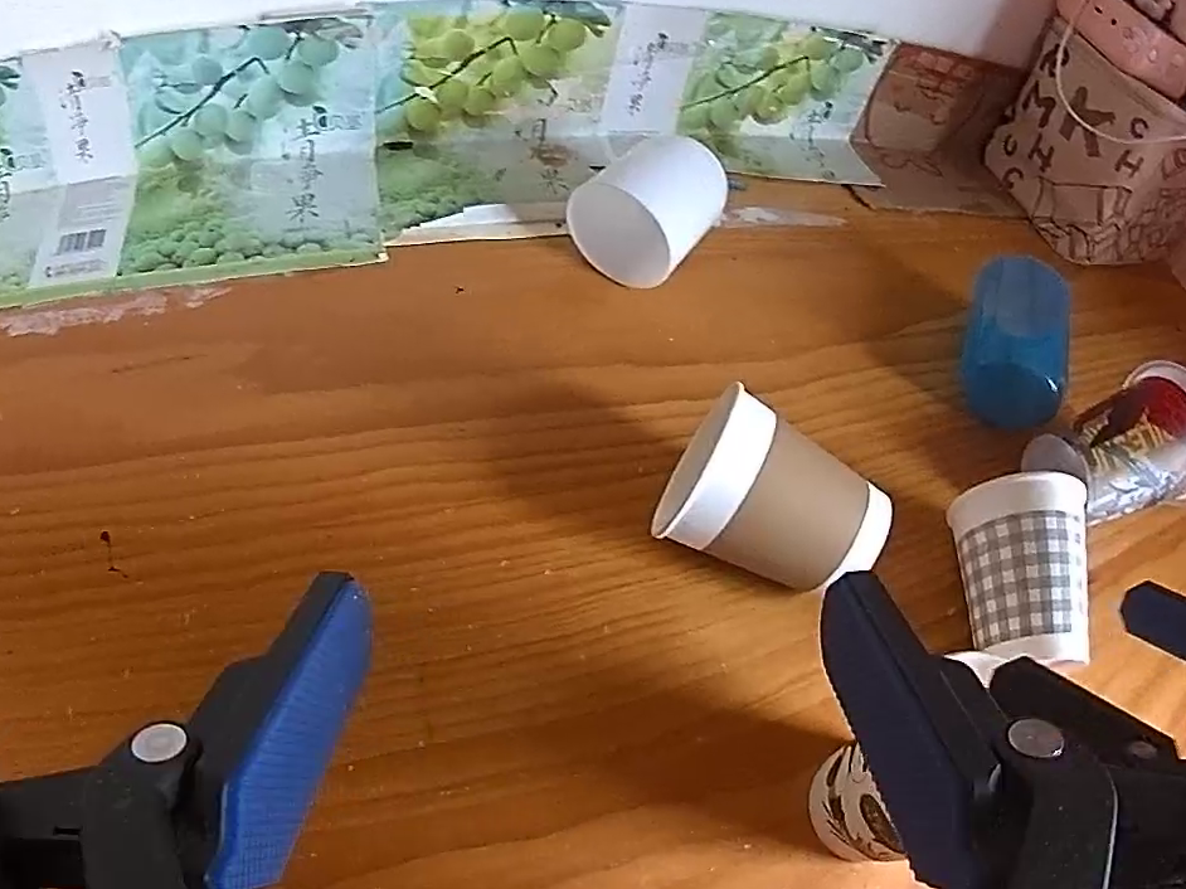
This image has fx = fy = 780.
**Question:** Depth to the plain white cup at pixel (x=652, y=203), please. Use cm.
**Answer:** 38.6 centimetres

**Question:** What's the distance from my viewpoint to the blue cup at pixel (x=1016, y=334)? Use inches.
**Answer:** 15.4 inches

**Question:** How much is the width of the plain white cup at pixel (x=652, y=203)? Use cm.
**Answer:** 6.2 centimetres

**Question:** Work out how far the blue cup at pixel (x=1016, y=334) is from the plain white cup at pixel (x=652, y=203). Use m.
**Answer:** 0.218 metres

